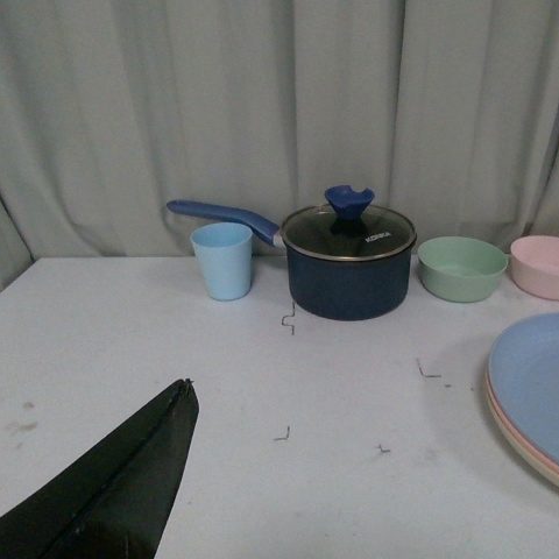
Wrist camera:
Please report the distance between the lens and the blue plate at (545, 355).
49.2 cm
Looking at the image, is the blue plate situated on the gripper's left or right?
Right
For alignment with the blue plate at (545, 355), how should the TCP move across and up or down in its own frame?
21.6 cm right, 24.1 cm down
